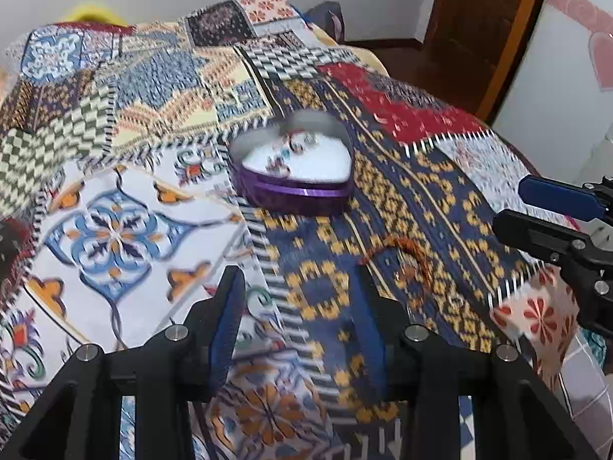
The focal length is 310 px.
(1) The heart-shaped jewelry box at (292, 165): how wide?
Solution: 8.8 centimetres.
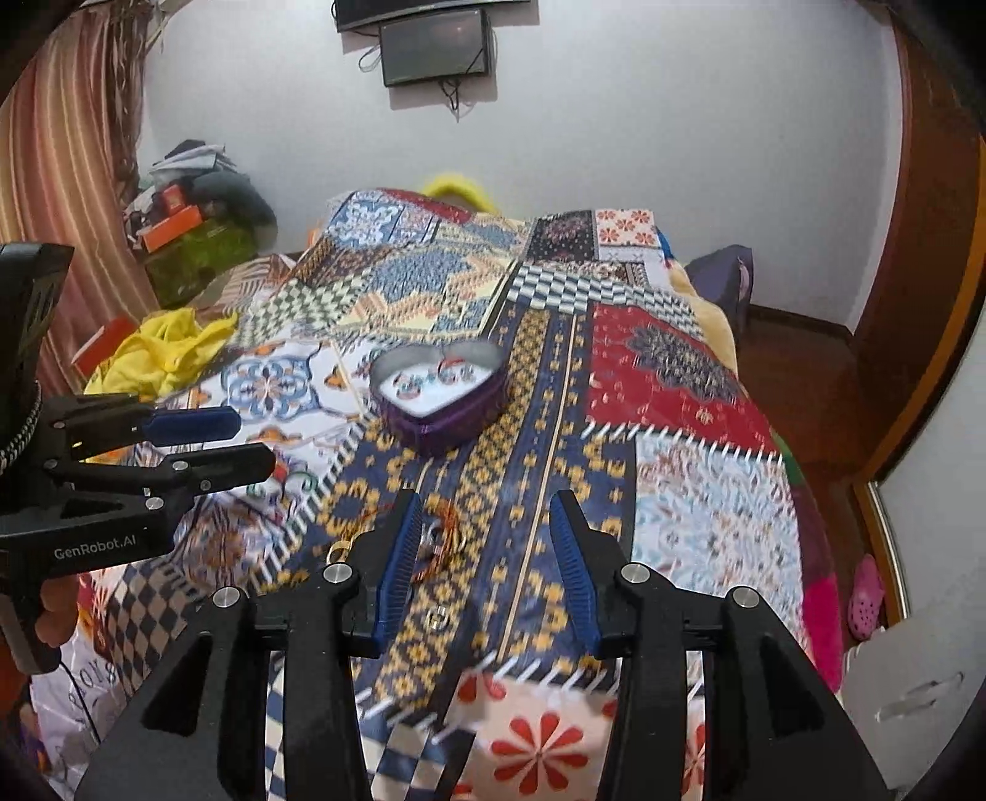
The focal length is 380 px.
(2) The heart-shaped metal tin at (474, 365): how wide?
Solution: 8.8 centimetres.
